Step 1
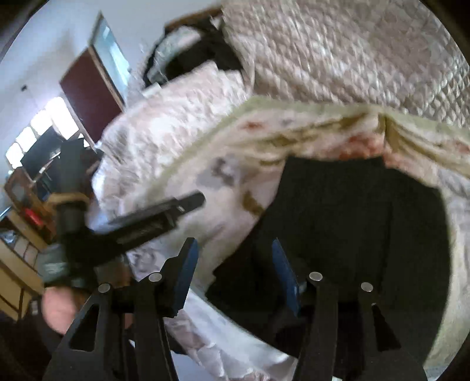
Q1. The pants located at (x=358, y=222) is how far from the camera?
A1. approximately 0.134 meters

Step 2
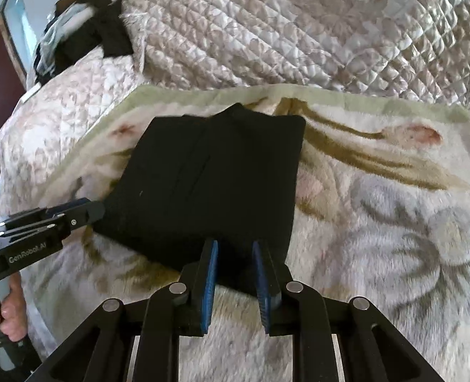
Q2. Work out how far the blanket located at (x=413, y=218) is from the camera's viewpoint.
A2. approximately 0.145 meters

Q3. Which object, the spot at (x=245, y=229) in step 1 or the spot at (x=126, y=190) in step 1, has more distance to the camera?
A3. the spot at (x=126, y=190) in step 1

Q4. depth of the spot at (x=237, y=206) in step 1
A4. approximately 0.234 meters

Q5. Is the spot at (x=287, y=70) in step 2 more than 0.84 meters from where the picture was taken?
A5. no

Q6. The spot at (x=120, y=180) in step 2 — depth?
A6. approximately 0.224 meters

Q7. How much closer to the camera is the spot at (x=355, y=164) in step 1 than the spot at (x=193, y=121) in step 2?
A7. 0.088 meters

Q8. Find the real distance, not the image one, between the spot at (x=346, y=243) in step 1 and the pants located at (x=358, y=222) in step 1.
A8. approximately 0.024 meters

